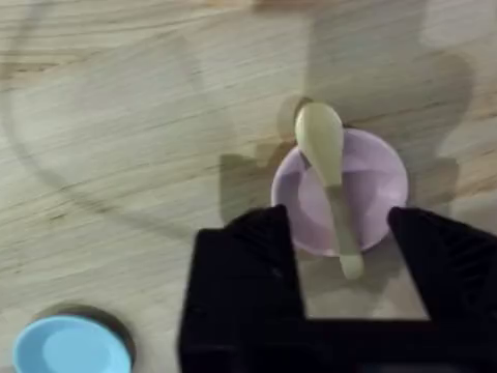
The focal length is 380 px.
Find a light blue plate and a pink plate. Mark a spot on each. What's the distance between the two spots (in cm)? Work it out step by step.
Light blue plate: pixel (64, 345), depth ≈ 26.4 cm
Pink plate: pixel (375, 181), depth ≈ 22.2 cm
Offset in the image plane ≈ 23.3 cm
Depth offset = 26.4 − 22.2 = 4.2 cm
Distance = √(offset in the image plane² + depth offset²) = √(23.3² + 4.2²) = 23.7 cm
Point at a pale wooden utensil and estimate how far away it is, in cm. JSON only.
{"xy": [320, 131], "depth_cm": 19.9}
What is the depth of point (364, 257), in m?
0.249
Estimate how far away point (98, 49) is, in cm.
20.0
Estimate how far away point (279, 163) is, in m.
0.224
